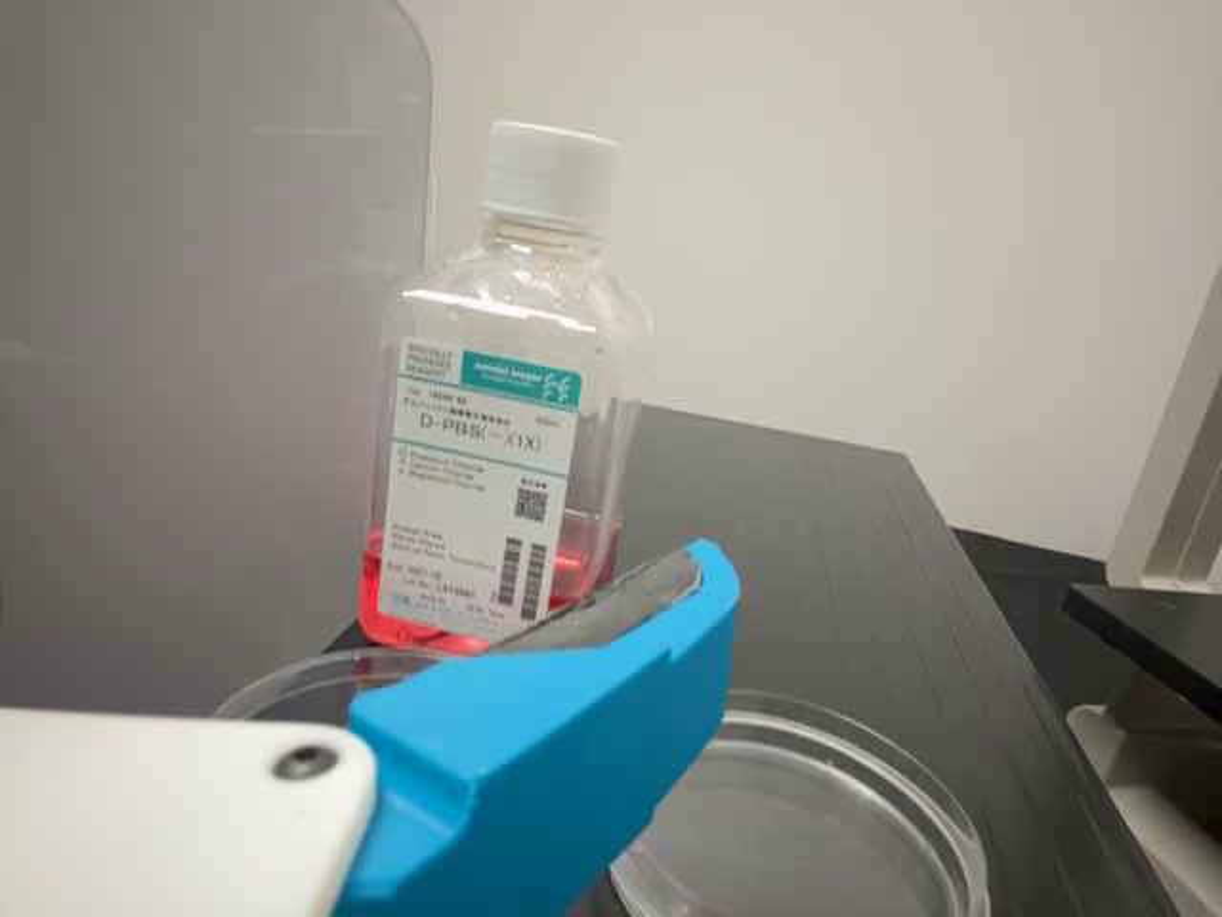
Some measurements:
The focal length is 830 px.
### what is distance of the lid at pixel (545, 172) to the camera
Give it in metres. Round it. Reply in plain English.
The distance between the lens and the lid at pixel (545, 172) is 0.25m.

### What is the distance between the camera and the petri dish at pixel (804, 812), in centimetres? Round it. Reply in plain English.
The depth of the petri dish at pixel (804, 812) is 23cm.

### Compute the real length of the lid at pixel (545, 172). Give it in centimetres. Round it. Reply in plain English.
The maximum extent of the lid at pixel (545, 172) is roughly 4cm.

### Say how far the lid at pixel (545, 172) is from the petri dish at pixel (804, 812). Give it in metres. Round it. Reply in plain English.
The distance separating the lid at pixel (545, 172) and the petri dish at pixel (804, 812) is roughly 0.20m.

